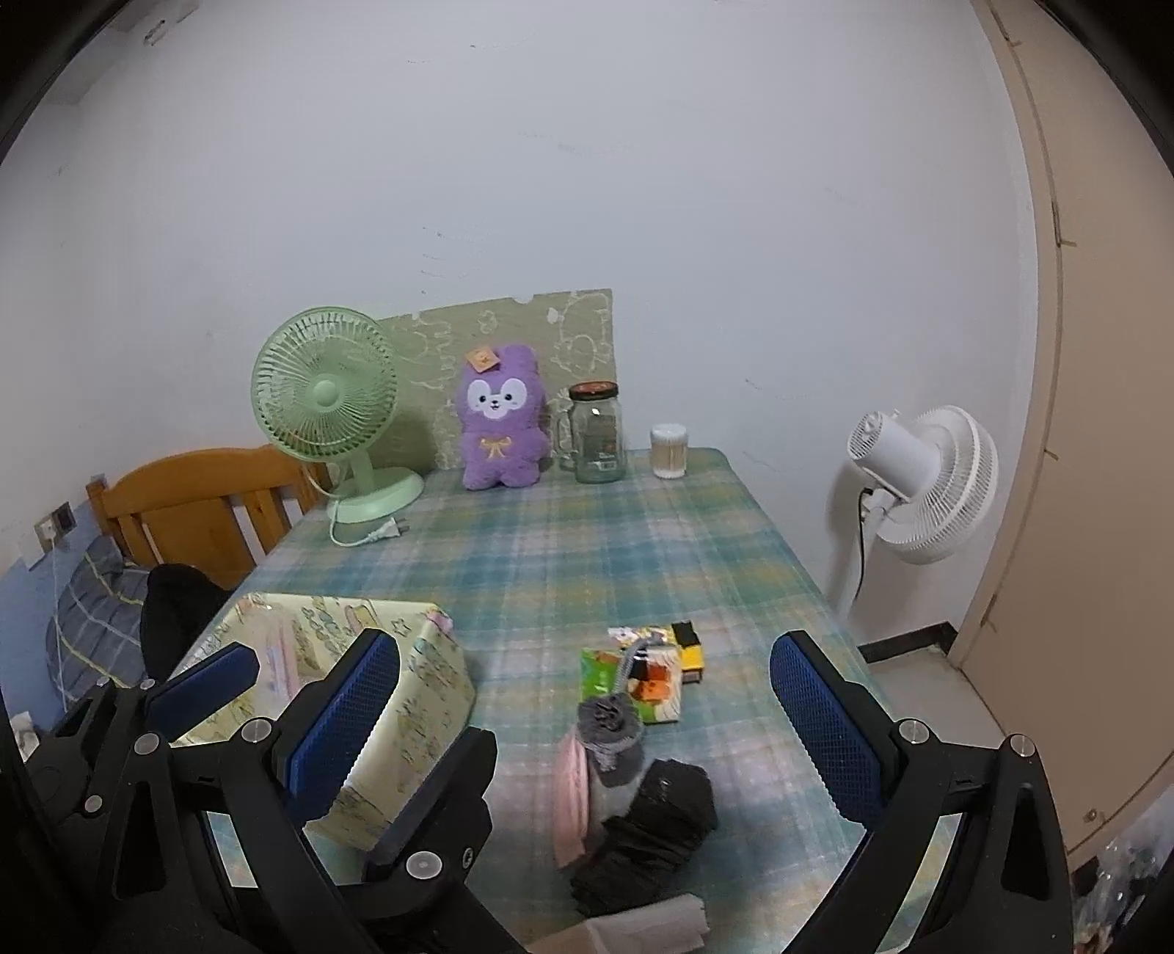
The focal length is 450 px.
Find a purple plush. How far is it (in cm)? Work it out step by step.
Position in the image: (499, 405)
Edges: (461, 421), (539, 413)
Apparent size = sqrt((539 - 461)**2 + (421 - 413)**2) = 78 px
True size ~ 12.2 cm
Depth = focal length * true size / apparent size = 450 * 12.2 / 78 = 70.4 cm
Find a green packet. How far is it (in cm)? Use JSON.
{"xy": [654, 684], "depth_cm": 30.0}
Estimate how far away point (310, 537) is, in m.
0.606
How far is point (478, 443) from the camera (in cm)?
66.8
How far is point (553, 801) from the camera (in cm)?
25.0
